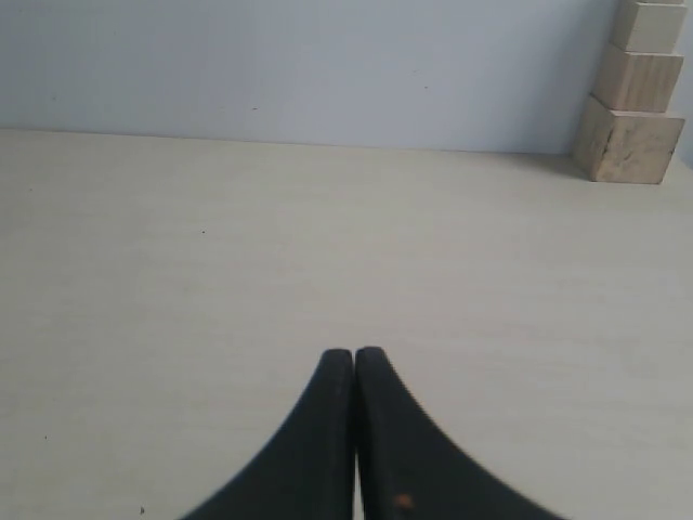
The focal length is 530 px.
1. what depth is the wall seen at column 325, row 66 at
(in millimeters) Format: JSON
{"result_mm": 589}
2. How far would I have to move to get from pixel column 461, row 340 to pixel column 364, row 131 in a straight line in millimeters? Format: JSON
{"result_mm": 329}
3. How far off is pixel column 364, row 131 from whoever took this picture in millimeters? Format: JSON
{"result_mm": 635}
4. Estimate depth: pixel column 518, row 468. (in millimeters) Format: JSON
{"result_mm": 298}
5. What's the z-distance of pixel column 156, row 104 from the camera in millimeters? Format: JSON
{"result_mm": 624}
